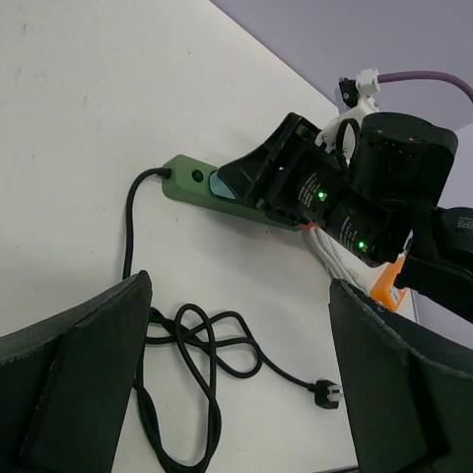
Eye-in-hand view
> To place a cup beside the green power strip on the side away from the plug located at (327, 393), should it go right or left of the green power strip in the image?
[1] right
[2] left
[2]
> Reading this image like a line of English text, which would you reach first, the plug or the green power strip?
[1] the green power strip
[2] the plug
[1]
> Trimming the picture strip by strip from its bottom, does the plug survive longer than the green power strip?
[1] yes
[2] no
[2]
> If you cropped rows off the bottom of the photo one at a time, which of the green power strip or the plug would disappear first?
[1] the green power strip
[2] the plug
[2]
